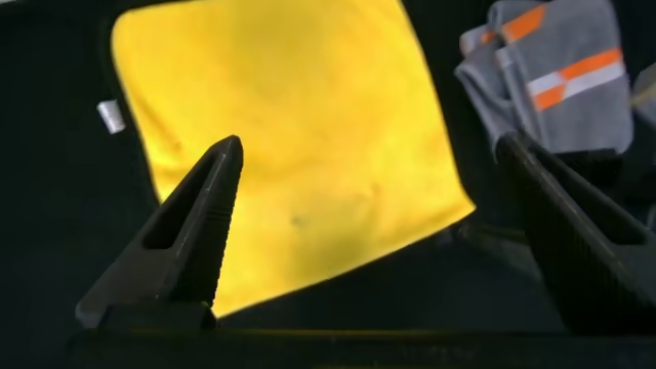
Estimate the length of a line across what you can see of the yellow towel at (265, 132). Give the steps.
True size ≈ 27.9 cm
Opposite edges: (151, 171), (430, 78)
Apparent size = √((430 - 151)² + (171 - 78)²) = 294 px
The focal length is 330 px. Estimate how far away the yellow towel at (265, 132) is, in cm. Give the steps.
Depth = focal length × true size / apparent size = 330 × 27.9 / 294 = 31.3 cm
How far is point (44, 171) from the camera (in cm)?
24.9
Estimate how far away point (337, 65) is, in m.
0.316
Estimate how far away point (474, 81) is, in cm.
33.8
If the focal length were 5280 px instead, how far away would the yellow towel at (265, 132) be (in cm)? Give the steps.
Depth = focal length × true size / apparent size = 5280 × 27.9 / 294 = 501.1 cm
